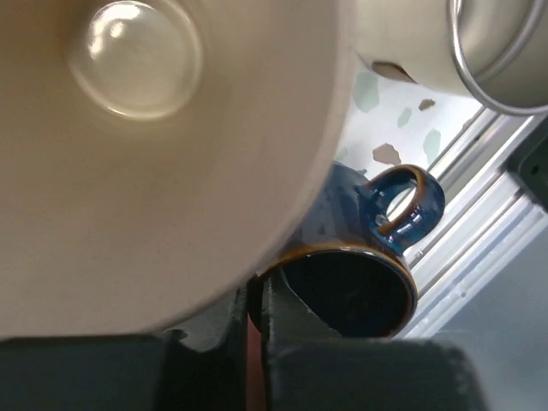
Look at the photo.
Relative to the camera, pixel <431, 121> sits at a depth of 19.7 centimeters.
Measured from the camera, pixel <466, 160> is 21.5 centimeters away.
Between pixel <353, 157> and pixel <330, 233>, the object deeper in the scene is pixel <353, 157>.
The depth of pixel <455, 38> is 9.4 centimeters.
